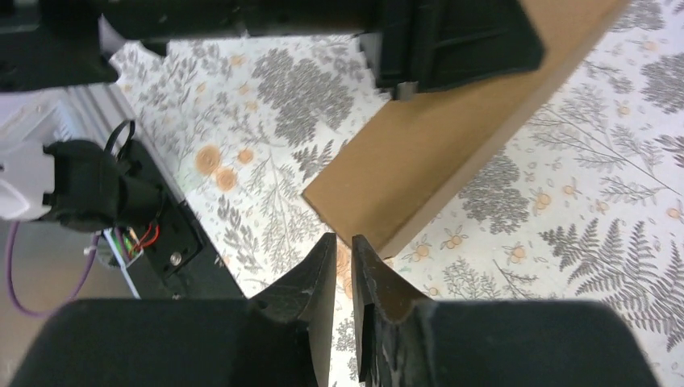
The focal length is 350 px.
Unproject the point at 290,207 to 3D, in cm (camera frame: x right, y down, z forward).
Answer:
(-6.5, 1.2, 41.7)

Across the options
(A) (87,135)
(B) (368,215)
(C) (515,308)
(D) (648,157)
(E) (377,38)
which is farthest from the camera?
(A) (87,135)

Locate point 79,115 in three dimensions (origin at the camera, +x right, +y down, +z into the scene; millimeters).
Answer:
(-410, -126, 532)

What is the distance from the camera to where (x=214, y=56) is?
48.4 centimetres

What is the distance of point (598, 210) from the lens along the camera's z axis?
336 millimetres

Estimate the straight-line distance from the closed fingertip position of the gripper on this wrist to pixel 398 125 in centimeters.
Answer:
9.2

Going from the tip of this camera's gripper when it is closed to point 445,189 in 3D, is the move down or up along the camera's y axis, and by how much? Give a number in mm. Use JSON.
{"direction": "up", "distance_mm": 23}

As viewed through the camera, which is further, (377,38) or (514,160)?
(514,160)

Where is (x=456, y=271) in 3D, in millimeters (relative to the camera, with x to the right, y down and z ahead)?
(114, 76, 360)

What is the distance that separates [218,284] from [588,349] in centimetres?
44.2

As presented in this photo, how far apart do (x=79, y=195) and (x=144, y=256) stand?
14.9cm

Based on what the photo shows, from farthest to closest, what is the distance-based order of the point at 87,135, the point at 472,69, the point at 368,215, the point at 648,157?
the point at 87,135 > the point at 648,157 > the point at 368,215 > the point at 472,69

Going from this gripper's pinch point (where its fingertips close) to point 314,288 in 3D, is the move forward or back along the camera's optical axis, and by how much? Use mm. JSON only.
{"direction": "back", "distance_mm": 61}

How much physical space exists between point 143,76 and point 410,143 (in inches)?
18.82

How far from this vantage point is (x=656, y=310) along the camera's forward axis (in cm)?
31.1

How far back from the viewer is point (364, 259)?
0.114 metres

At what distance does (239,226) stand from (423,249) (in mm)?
223

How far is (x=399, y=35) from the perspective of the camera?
0.453ft

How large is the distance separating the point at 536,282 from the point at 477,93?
0.228 m

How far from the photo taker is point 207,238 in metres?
0.440

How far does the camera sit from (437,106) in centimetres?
20.5

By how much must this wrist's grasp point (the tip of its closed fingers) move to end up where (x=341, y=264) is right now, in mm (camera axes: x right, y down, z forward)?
(-3, 57, 239)

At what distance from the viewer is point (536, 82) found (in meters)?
0.195

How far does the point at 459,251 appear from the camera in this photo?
362mm

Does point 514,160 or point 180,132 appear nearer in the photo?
point 514,160

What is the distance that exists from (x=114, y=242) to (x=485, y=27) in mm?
511

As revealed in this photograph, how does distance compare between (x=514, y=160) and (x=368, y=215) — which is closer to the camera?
(x=368, y=215)
